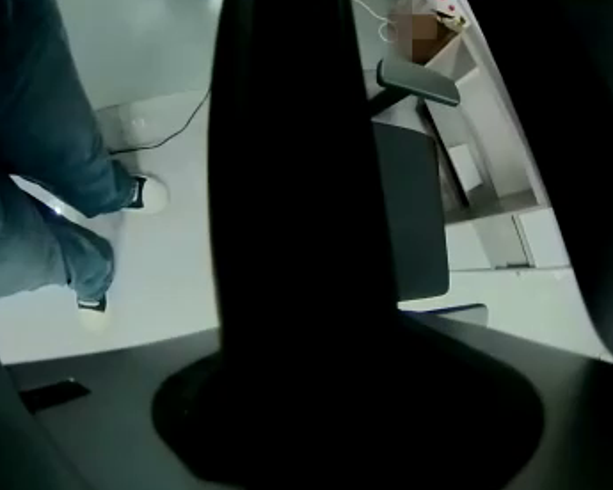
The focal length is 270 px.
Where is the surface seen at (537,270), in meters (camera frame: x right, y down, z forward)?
(0.784, 0.131, 0.743)

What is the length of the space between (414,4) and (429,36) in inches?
11.41

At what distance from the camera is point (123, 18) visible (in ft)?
2.063

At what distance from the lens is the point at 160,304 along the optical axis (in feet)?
3.094

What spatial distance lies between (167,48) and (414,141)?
2.755 feet

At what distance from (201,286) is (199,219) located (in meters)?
0.247

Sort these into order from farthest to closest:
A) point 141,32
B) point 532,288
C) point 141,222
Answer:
point 532,288 > point 141,222 > point 141,32

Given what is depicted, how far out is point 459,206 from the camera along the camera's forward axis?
113.1cm

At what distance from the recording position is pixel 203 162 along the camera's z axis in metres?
0.996

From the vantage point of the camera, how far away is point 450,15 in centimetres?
73.7

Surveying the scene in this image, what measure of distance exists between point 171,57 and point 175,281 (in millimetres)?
756

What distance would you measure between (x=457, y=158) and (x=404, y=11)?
81.4 centimetres

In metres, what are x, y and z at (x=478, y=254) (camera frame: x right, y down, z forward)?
(0.703, 0.068, 0.984)

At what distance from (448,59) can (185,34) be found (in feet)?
3.198

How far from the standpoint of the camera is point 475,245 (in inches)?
38.89

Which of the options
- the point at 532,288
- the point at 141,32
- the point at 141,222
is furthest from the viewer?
the point at 532,288

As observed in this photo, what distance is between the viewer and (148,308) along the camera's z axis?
0.929m

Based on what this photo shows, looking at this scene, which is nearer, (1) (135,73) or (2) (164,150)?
(1) (135,73)

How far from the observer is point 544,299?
1572 millimetres

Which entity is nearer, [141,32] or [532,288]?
[141,32]

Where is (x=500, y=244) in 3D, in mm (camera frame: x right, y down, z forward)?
(720, 28, 863)

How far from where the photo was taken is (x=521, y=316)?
1.483 m
